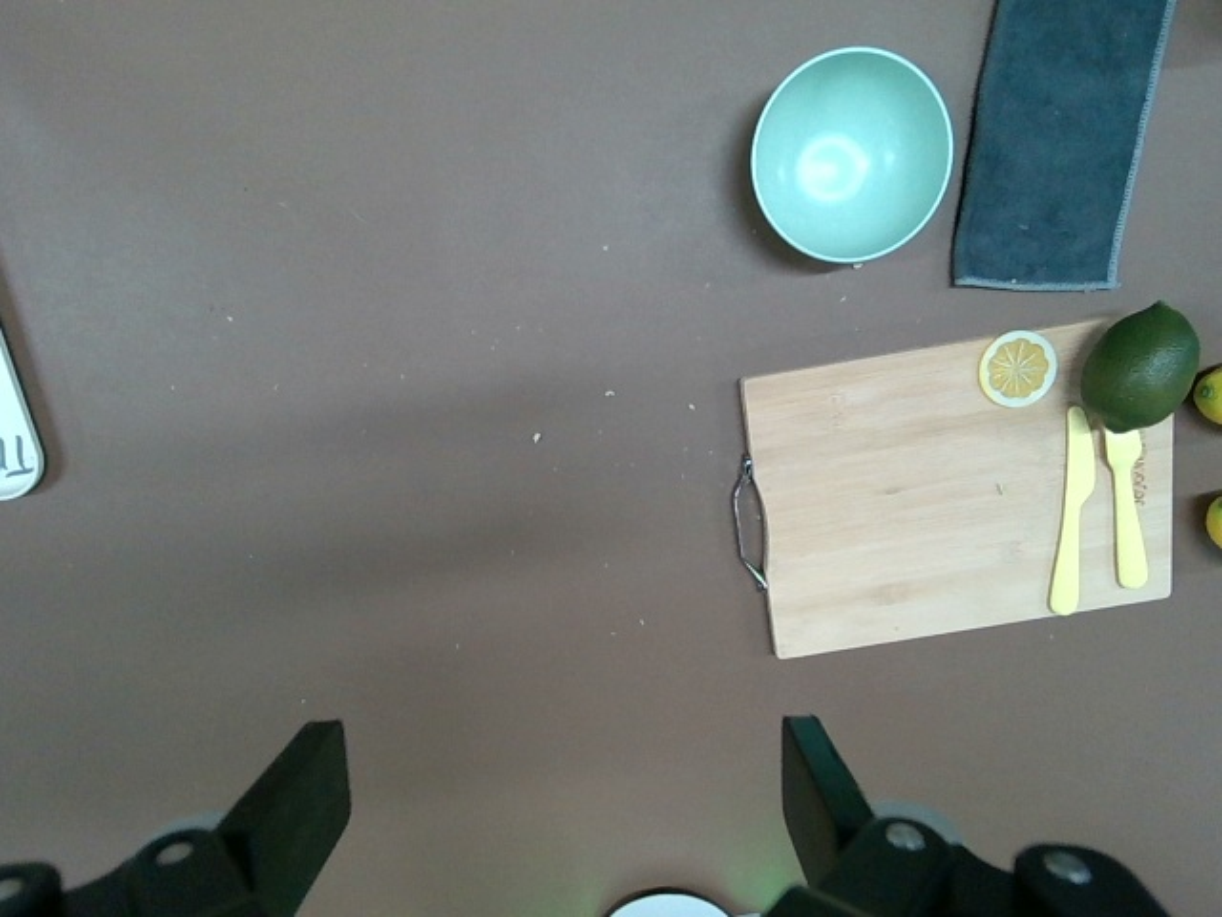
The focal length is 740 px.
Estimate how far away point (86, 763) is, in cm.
64.4
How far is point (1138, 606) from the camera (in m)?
0.616
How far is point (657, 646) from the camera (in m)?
0.623
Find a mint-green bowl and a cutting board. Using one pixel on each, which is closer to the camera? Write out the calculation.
Mint-green bowl: pixel (854, 142), depth ≈ 52.1 cm
Cutting board: pixel (909, 491), depth ≈ 57.9 cm
Compare the depths: 52.1 < 57.9
Closer to the camera: mint-green bowl
